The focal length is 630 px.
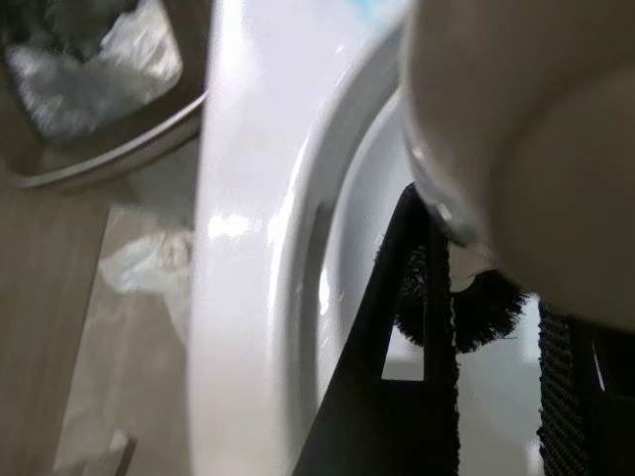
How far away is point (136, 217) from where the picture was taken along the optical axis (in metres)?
0.782

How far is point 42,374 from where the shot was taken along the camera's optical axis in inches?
29.30

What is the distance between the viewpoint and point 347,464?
0.245 feet

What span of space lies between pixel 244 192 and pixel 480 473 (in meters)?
0.224

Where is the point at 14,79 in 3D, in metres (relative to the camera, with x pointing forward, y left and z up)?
(0.485, 0.210, 0.112)

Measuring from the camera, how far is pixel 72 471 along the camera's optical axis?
64.3 cm

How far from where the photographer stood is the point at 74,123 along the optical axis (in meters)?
0.488

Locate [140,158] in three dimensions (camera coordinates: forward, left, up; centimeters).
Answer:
(45.7, 11.8, 5.5)

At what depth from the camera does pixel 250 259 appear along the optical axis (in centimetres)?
29.0

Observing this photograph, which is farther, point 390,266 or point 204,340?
point 204,340

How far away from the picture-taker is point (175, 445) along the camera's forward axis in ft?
2.487

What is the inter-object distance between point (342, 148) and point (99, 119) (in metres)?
0.252

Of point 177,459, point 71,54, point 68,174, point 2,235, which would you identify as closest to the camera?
point 68,174

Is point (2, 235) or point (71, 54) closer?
point (71, 54)

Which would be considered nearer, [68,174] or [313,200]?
[313,200]

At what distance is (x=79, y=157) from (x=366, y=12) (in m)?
0.252

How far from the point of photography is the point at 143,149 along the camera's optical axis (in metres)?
0.449

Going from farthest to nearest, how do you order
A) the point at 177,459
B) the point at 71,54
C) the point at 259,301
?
the point at 177,459
the point at 71,54
the point at 259,301

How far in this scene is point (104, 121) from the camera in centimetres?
49.5

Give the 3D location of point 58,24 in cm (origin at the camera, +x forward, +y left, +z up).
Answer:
(55.2, 20.7, 17.3)

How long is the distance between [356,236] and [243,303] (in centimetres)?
9.1

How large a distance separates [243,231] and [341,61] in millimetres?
88

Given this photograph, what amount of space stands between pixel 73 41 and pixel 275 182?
13.58 inches
